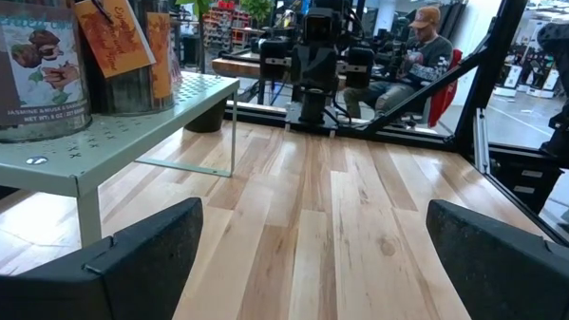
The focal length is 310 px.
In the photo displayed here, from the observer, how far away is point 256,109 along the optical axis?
0.841 m

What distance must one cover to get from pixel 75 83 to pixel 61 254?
194 mm

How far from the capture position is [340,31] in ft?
1.678

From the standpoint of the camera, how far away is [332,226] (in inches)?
16.11

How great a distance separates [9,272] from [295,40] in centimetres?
47.9

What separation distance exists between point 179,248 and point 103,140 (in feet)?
0.502

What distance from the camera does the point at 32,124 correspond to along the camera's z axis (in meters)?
0.192

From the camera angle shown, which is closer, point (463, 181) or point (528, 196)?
point (463, 181)

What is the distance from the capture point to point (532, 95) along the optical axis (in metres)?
3.477

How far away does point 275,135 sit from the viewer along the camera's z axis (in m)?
0.728

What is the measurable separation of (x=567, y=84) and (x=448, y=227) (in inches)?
35.43

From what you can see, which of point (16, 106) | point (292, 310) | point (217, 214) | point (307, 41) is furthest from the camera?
point (307, 41)

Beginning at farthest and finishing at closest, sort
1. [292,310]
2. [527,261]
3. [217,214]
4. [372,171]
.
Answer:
[372,171], [217,214], [292,310], [527,261]

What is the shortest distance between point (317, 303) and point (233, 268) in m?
0.093

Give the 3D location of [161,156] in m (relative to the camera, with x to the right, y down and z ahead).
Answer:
(-0.217, -0.006, 0.543)

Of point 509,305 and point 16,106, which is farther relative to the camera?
point 16,106

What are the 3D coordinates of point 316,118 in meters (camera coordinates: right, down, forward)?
(0.080, -0.103, 0.764)

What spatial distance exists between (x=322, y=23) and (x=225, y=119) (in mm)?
371

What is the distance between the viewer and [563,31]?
70.9cm

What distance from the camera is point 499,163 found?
0.743 metres

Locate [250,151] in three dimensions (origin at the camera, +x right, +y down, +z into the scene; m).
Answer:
(-0.068, -0.017, 0.614)

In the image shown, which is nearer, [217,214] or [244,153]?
[217,214]

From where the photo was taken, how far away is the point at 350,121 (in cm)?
81.3
